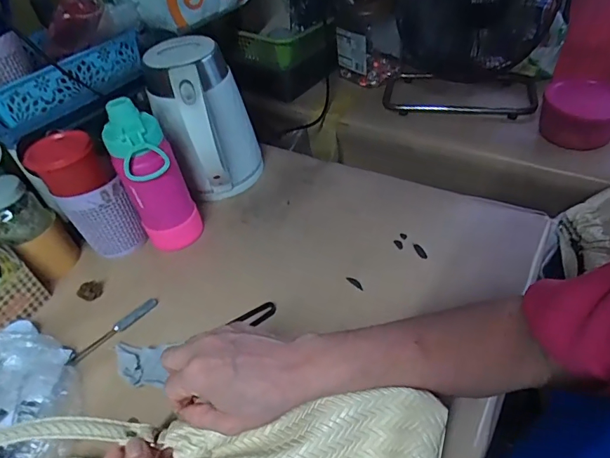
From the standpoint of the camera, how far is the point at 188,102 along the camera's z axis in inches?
22.17

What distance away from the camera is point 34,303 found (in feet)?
1.935

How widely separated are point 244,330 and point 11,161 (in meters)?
0.421

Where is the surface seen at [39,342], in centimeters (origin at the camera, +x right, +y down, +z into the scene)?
(-30.3, 13.0, 52.0)

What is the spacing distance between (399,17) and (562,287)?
665 mm

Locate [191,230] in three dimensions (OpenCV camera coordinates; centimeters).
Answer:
(-16.5, 0.3, 65.6)

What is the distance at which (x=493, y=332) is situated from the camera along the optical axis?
14.06 inches

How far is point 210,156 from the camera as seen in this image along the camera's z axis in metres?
0.613

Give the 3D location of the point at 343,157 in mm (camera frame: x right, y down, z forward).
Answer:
(81, -149, 920)

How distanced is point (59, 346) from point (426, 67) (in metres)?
0.821

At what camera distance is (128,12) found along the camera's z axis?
64.9 centimetres

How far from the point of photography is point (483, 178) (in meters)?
0.798

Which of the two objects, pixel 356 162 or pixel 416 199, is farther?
pixel 356 162

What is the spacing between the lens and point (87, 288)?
1.920ft

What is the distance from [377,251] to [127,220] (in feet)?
1.135

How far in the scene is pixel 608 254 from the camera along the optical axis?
56.2 cm

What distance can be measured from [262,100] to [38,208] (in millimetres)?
551

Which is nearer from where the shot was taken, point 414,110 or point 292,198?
point 292,198

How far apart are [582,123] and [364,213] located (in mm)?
405

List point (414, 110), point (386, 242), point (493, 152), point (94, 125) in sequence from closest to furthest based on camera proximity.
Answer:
point (386, 242) < point (94, 125) < point (493, 152) < point (414, 110)

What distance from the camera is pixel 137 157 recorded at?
1.778 ft

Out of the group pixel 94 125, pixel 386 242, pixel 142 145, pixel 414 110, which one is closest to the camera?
pixel 142 145

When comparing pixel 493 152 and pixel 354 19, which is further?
pixel 354 19
